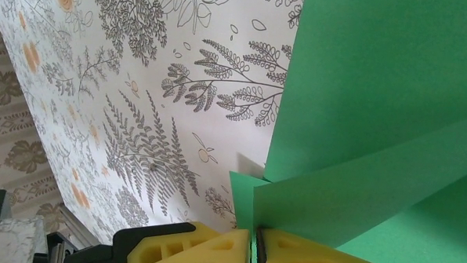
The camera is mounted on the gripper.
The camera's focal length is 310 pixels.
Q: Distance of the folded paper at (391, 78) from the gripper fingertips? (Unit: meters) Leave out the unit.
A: 0.062
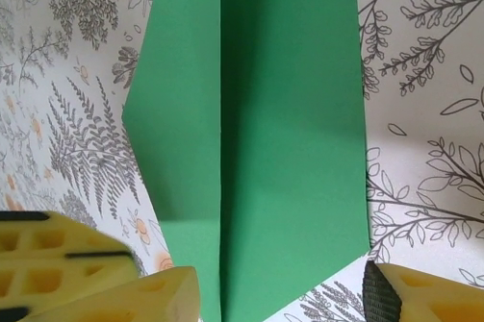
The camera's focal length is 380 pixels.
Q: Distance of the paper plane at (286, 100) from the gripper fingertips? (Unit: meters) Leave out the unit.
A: 0.059
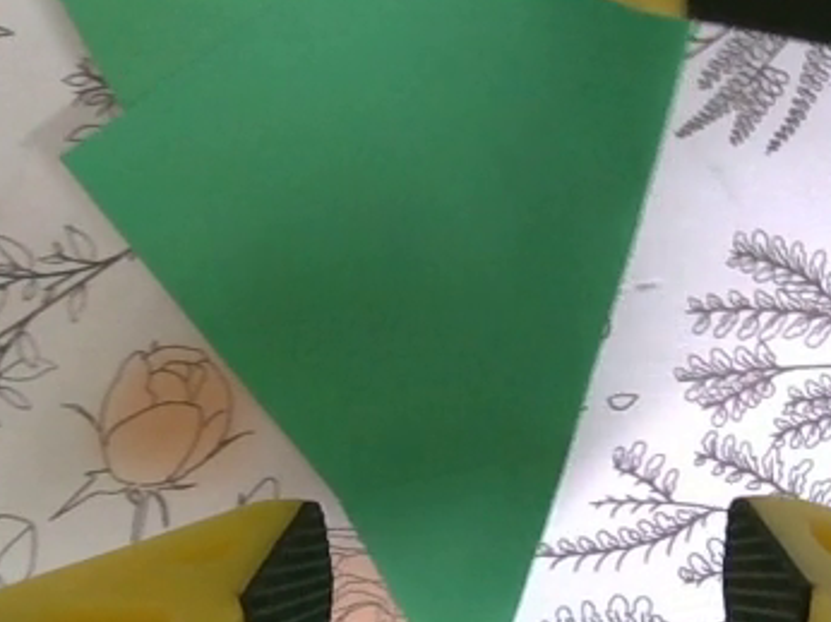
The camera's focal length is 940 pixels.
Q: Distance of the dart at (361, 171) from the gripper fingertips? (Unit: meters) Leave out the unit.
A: 0.052
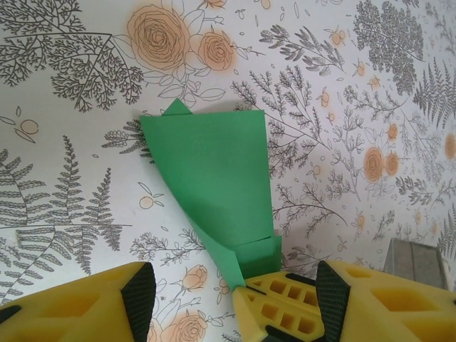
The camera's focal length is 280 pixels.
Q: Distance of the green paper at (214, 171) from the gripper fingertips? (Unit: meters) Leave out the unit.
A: 0.105
